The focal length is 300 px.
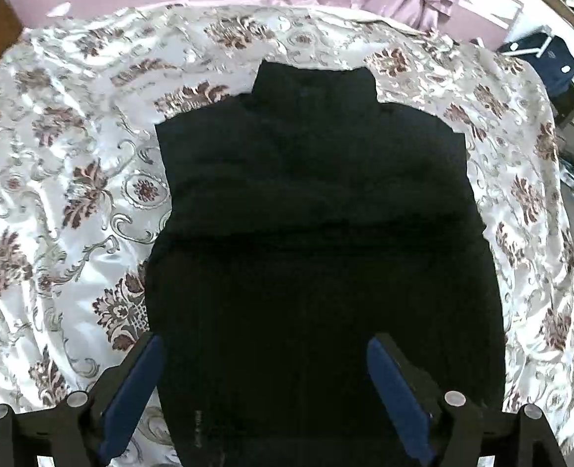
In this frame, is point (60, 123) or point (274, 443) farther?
point (60, 123)

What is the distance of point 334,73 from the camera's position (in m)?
0.528

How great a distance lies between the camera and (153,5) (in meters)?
0.726

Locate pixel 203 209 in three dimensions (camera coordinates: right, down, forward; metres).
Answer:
(-0.109, -0.032, 0.390)

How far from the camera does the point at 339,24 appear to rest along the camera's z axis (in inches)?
31.59

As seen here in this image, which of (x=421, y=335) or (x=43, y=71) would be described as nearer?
(x=421, y=335)

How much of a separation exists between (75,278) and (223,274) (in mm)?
229

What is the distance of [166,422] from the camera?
0.305 metres

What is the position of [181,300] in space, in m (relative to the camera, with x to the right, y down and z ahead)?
(-0.130, 0.082, 0.356)

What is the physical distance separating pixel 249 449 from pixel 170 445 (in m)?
0.122

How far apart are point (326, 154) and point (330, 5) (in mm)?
845

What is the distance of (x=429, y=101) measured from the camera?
0.736 m

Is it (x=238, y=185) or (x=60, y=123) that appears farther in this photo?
(x=60, y=123)

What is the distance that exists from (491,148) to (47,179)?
1.164 meters

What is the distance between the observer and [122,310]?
1.168 feet

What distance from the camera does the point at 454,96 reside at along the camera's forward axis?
0.781 meters

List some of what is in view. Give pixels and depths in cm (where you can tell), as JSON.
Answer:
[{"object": "black padded jacket", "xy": [320, 268], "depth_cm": 40.0}, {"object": "dark bag", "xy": [552, 56]}, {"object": "floral bedspread", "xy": [38, 189], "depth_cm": 50.6}]

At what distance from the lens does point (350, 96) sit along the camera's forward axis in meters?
0.513
